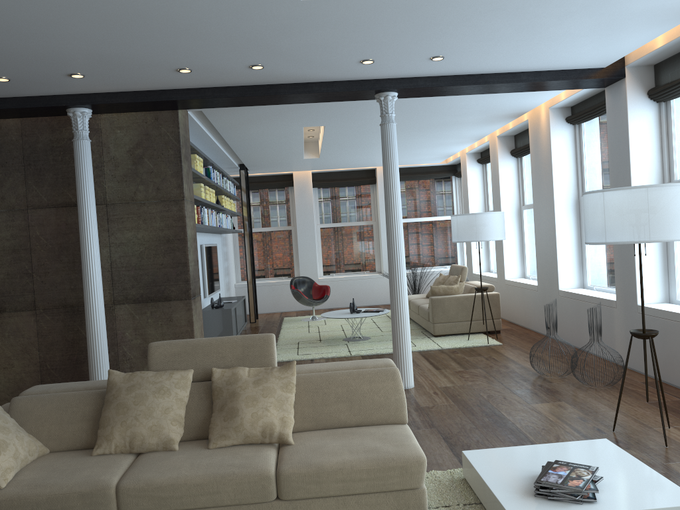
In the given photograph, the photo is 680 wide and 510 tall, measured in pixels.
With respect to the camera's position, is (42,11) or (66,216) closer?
(42,11)

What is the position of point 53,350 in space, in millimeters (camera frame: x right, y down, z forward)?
(-2858, 957, 5874)

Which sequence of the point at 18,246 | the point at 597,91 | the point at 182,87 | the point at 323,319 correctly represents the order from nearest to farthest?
the point at 182,87 < the point at 18,246 < the point at 597,91 < the point at 323,319

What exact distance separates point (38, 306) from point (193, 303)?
152 cm

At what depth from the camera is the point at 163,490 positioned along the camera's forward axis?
2.92 m

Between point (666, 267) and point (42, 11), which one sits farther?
point (666, 267)

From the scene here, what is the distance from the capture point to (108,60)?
14.8 ft

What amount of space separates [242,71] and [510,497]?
3878 mm

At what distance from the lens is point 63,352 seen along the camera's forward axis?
5.88 m

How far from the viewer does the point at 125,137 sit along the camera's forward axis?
5867 millimetres

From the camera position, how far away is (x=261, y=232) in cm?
1303

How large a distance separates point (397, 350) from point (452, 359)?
4.71 ft

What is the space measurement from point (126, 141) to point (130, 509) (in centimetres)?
396

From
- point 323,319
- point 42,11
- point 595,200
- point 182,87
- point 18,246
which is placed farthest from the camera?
point 323,319

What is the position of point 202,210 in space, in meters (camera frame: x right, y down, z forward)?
(-1.70, -0.54, 7.27)

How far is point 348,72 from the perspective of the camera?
5.29m

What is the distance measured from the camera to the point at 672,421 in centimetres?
437

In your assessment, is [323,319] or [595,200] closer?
[595,200]

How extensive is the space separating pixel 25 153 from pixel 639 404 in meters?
6.07

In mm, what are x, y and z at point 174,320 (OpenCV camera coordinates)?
(-1664, 660, 5939)

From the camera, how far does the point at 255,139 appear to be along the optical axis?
328 inches

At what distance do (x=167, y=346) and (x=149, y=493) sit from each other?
37.8 inches

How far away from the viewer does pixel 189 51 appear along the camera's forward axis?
4.45 meters
